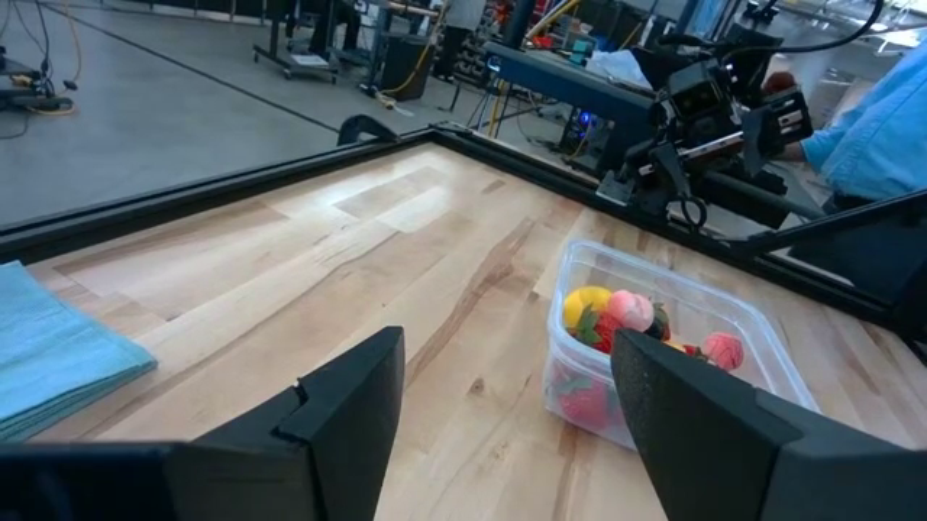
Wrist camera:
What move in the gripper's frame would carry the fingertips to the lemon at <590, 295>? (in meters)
right by 0.082, down by 0.088 and forward by 0.232
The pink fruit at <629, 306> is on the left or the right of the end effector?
right
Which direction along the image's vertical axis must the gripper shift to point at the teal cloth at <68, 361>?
down
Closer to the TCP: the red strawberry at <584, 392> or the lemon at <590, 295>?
red strawberry
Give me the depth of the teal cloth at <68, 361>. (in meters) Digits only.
0.243
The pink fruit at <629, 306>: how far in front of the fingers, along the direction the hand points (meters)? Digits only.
0.206
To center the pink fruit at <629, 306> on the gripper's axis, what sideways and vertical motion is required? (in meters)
right by 0.104 and down by 0.084
